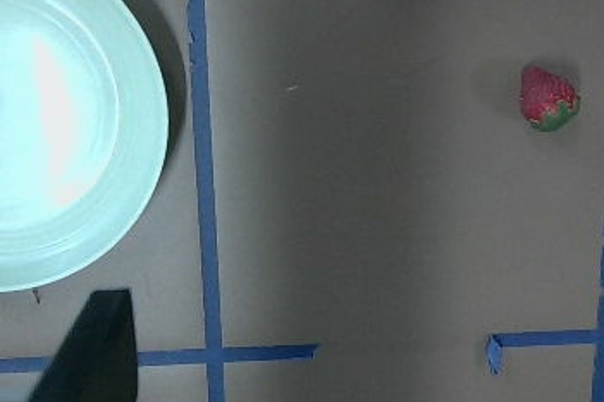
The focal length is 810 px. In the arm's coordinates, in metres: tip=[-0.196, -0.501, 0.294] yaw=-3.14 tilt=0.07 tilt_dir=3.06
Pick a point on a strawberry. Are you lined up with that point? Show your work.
Strawberry: pixel (549, 97)
Spot straight below the gripper: (313, 71)
Offset right in the picture ≈ 0.124 m
Offset up in the picture ≈ -0.012 m
Picture right, in the arm's axes = (cos(yaw), sin(yaw)) = (cos(-3.14), sin(-3.14)) = (-1.000, -0.002)
Picture up, in the arm's axes = (-sin(yaw), cos(yaw)) = (0.002, -1.000)
Move = offset right × picture right + offset up × picture up = 0.124 × (-1.000, -0.002) + (-0.012) × (0.002, -1.000) = (-0.124, 0.012) m
Goal = tip + move = (-0.196, -0.501) + (-0.124, 0.012) = (-0.320, -0.489) m
Length of the move = √((-0.124)² + 0.012²) = 0.125 m
Lined up (within 0.02 m)? 0.125 ≥ 0.02, so no
